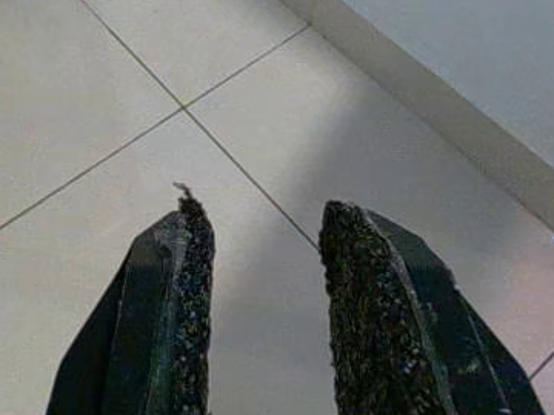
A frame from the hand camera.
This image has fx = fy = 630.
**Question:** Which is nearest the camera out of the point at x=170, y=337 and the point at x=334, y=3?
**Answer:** point at x=170, y=337

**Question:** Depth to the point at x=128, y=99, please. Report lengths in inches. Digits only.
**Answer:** 37.0

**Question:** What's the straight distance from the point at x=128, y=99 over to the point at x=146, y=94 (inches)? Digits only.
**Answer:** 1.2

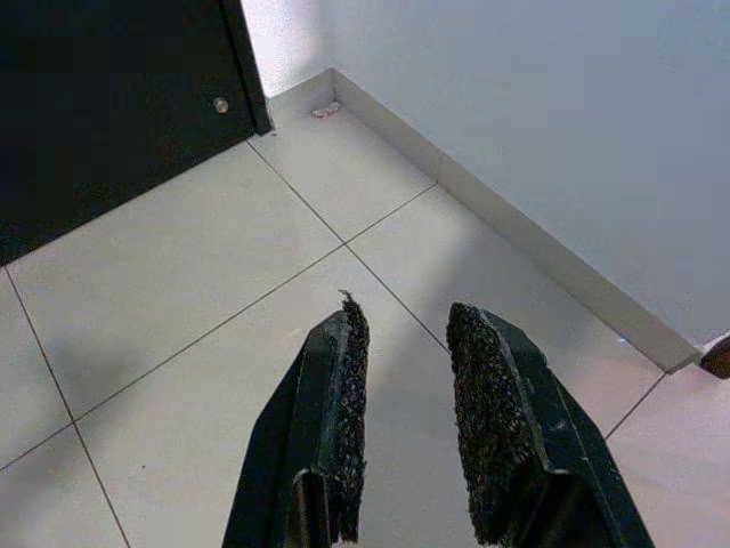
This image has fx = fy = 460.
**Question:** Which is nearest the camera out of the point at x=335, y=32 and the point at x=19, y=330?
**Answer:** point at x=19, y=330

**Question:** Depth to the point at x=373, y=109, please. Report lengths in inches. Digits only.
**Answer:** 43.1

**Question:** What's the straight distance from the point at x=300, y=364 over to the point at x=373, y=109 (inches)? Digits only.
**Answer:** 42.4

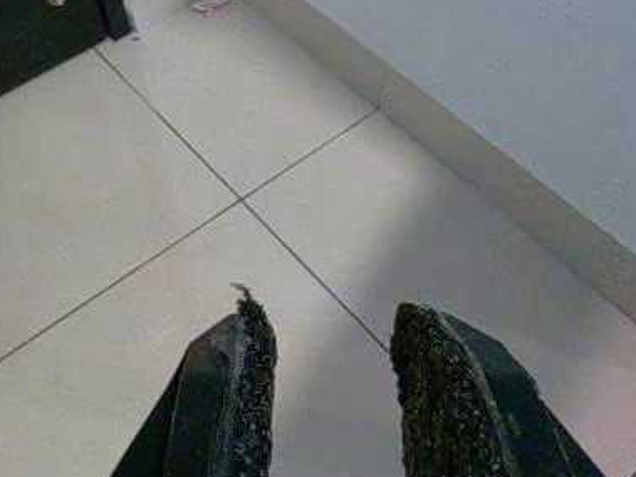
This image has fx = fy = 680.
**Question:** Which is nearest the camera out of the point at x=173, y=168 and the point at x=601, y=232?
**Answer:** point at x=601, y=232

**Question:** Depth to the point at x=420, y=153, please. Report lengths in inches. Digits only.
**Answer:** 39.6

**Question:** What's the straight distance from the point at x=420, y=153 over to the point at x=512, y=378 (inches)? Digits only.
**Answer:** 37.1

